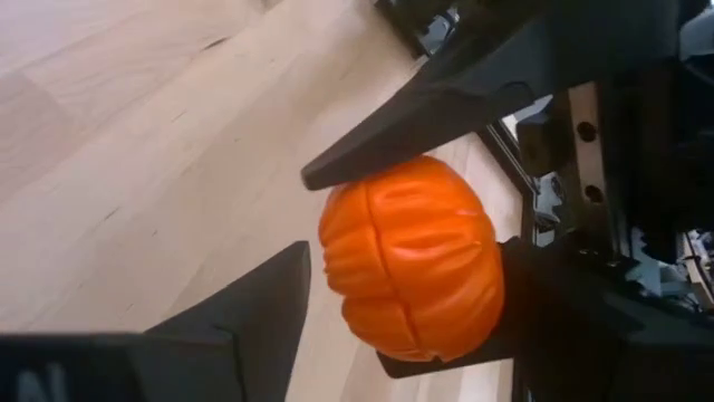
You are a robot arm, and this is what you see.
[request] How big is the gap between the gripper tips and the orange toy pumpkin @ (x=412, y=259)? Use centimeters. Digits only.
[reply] 2.9
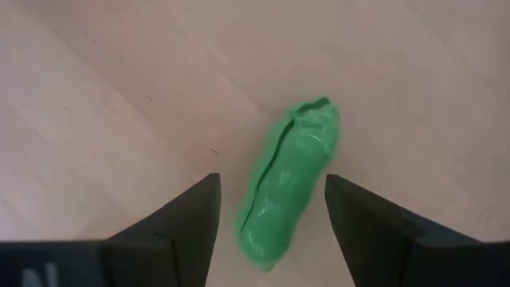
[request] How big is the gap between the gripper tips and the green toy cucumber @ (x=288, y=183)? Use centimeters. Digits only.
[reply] 1.3
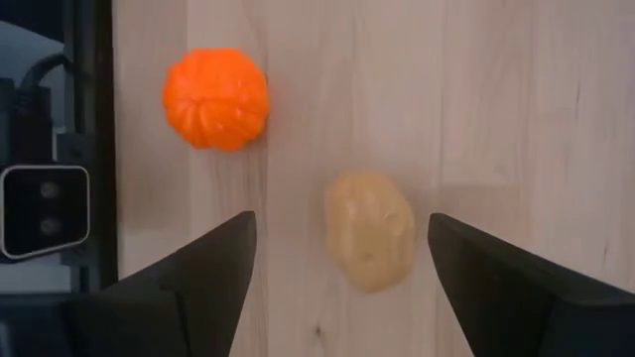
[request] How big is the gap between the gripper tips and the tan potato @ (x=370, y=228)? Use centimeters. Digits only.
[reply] 4.1
